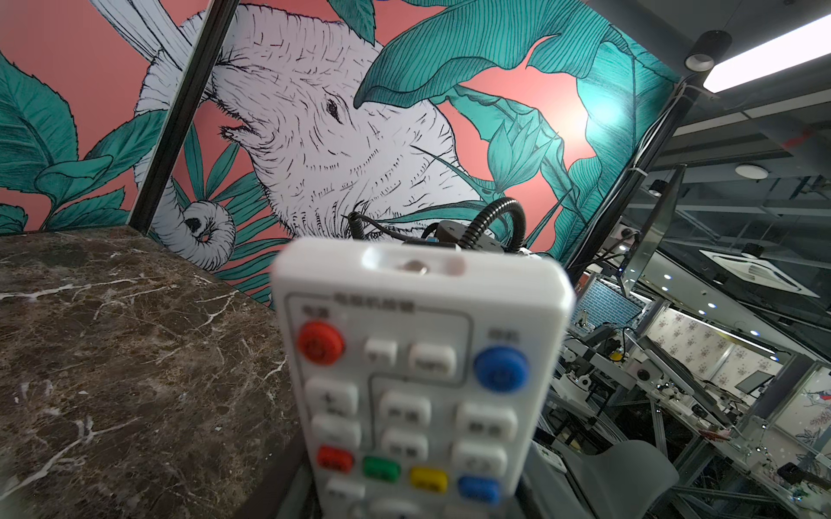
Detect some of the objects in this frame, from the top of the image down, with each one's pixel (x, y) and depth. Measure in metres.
black flat monitor: [658, 223], 0.597 m
gray plastic chair: [622, 481], 0.967 m

